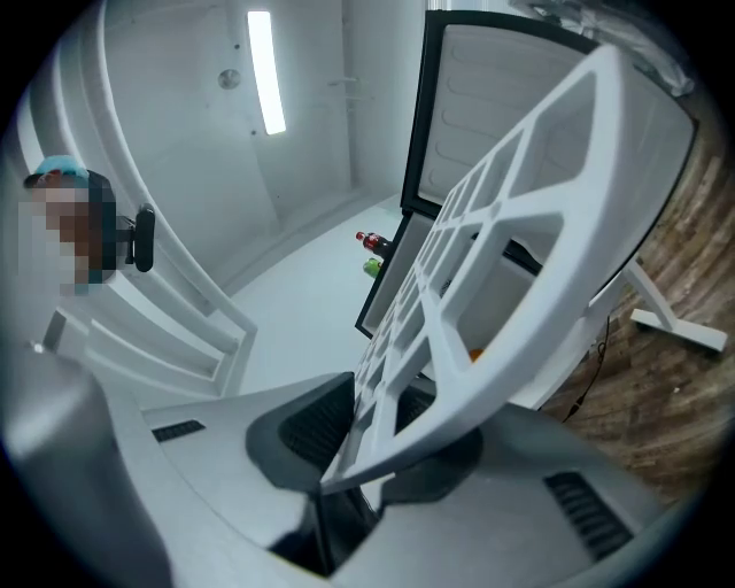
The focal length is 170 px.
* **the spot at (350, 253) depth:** 161.4 cm
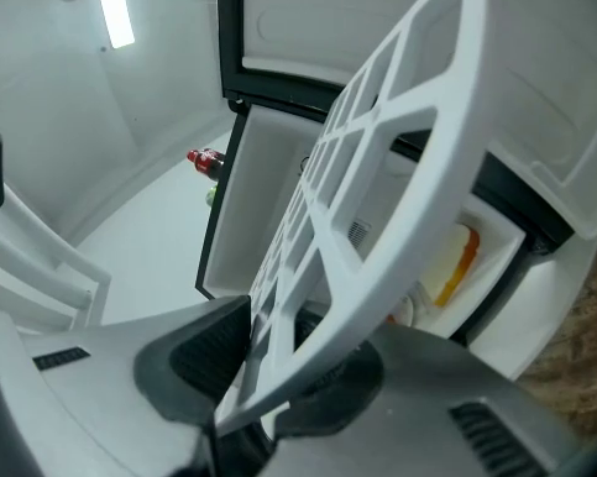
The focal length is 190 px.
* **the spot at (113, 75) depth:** 79.7 cm
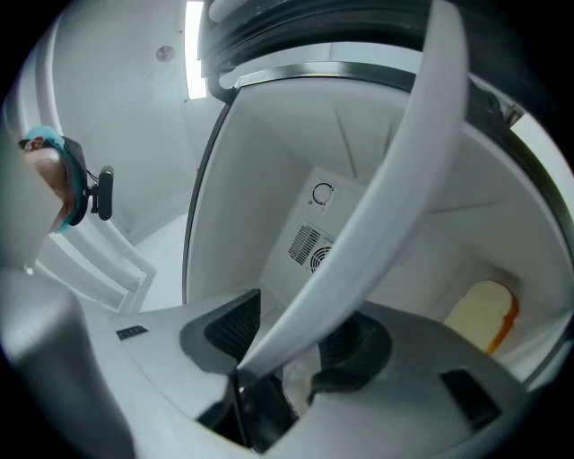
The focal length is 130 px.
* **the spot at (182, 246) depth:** 96.9 cm
